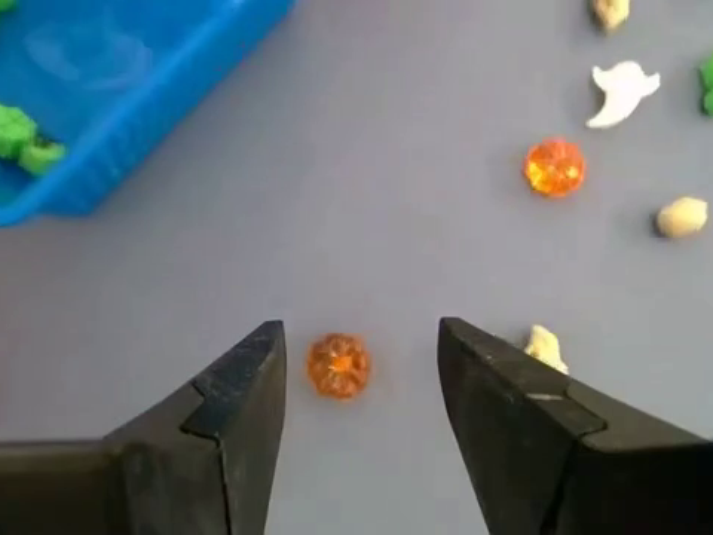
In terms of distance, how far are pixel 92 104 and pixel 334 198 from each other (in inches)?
3.74

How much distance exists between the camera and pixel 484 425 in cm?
8.5

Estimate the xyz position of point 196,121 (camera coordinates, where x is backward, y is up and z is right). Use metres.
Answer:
(-0.178, 0.056, -0.061)

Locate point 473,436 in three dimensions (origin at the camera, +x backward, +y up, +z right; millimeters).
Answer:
(-89, -30, 21)

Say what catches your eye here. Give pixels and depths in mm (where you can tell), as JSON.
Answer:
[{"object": "orange pumpkin trinket", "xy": [339, 364], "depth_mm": 167}, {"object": "cream trinket", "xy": [541, 349]}]

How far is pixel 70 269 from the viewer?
158 millimetres

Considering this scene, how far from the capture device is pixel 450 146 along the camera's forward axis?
0.668ft

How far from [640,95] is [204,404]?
0.771 feet

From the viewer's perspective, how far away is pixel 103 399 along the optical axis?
15.4cm

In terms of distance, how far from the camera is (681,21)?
248 mm

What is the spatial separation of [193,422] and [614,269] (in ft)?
0.658

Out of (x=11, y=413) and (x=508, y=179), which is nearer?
(x=11, y=413)

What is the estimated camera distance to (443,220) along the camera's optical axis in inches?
7.75

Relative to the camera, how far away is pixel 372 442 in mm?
174

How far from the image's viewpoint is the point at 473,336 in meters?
0.095

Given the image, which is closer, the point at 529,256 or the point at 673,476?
the point at 673,476

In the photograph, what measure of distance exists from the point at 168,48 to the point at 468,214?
134 millimetres

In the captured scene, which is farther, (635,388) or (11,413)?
(635,388)
